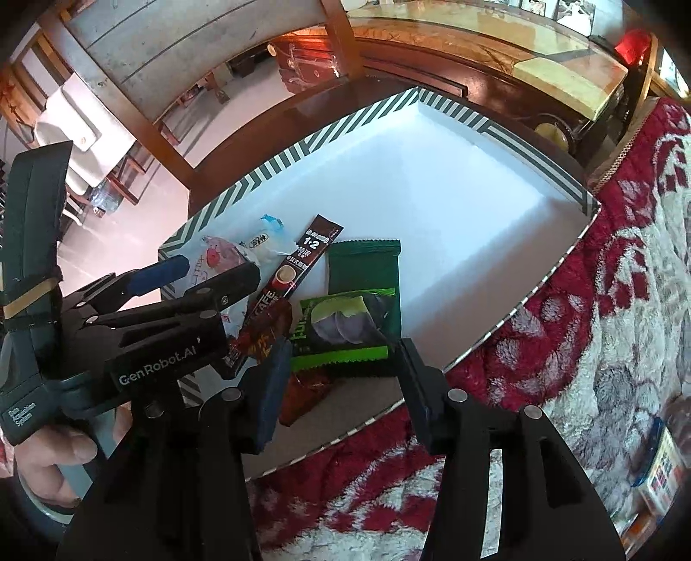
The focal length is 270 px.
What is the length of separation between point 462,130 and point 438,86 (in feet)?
1.384

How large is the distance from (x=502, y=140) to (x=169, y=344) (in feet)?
0.894

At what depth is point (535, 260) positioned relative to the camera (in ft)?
0.505

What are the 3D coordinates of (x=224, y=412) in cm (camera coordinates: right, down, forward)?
(-3.5, 3.9, 6.7)

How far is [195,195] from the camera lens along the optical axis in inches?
12.15

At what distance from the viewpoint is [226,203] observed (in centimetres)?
23.1

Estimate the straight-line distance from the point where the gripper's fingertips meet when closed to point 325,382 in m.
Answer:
0.028

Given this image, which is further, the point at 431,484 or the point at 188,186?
the point at 188,186

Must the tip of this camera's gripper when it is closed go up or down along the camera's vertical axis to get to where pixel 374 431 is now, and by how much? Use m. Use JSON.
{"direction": "down", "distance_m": 0.067}

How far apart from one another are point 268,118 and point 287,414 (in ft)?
1.286

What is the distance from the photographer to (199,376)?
17.4cm

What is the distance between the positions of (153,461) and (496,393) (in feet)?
0.613

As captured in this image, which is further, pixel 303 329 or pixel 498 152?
pixel 498 152

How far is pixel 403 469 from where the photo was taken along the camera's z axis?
145 millimetres

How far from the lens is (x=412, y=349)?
0.339ft

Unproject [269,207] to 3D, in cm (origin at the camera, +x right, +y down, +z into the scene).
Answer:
(-6.9, -7.2, 24.2)

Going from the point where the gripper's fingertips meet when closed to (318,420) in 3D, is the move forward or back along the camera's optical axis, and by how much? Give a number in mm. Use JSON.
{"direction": "forward", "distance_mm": 23}

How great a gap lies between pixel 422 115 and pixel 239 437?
31.5cm

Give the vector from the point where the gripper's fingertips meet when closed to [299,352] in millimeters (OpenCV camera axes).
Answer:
(-22, -1, 2)

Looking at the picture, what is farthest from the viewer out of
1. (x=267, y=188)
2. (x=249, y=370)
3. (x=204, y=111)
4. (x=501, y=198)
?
(x=204, y=111)

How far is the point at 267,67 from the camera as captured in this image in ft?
5.213

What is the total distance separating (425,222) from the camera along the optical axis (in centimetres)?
19.2

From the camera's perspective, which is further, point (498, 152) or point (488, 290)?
point (498, 152)

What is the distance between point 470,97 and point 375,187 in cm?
46.8

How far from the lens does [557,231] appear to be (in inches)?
6.12

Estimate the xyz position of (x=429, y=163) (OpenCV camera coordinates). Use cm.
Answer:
(8.0, -10.8, 21.5)

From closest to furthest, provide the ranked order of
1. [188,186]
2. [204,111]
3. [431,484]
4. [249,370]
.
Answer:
1. [249,370]
2. [431,484]
3. [188,186]
4. [204,111]
